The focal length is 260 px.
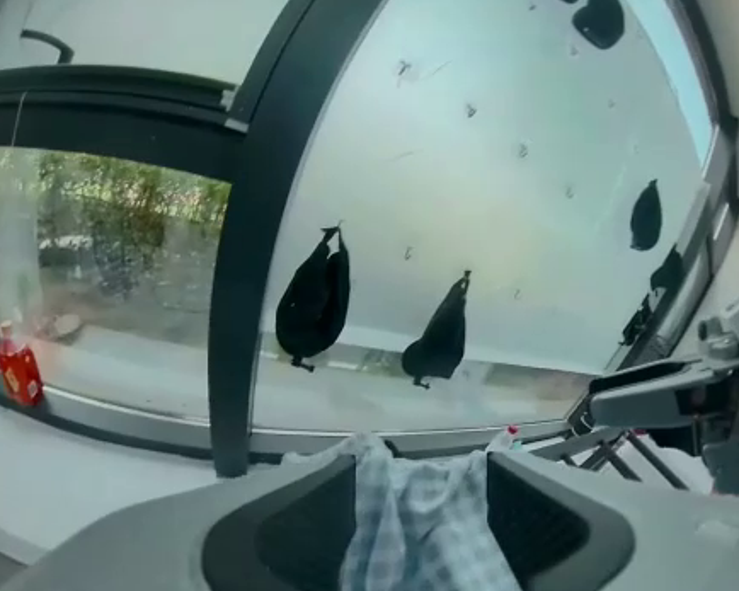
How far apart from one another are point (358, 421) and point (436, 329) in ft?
1.319

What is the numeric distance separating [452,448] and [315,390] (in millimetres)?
519

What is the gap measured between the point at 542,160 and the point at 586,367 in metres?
1.008

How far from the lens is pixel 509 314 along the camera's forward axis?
652 mm

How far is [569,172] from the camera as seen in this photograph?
1.660ft

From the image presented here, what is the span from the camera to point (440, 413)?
0.810 metres

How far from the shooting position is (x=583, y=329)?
781 millimetres

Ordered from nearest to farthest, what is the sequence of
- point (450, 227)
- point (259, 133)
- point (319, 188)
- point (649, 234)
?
point (259, 133)
point (319, 188)
point (450, 227)
point (649, 234)

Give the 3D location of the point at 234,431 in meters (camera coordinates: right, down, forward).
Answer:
(-0.293, 0.271, 0.481)

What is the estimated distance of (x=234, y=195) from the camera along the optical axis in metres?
0.332

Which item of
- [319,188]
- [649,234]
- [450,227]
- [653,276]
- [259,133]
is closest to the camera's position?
[259,133]

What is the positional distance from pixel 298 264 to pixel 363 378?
13.83 inches

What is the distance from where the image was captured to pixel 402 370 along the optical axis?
689 mm

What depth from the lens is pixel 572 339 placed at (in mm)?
789

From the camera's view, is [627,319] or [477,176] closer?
[477,176]

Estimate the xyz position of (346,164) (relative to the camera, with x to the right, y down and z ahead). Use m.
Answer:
(-0.045, -0.227, 0.438)

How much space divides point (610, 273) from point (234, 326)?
3.679ft

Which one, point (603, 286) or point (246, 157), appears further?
point (603, 286)

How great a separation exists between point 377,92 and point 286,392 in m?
0.674

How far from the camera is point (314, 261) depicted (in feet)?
1.508

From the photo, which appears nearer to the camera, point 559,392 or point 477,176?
point 477,176

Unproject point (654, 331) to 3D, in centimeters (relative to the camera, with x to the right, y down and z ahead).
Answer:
(144.7, 13.7, 82.1)

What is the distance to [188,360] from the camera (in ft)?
1.716
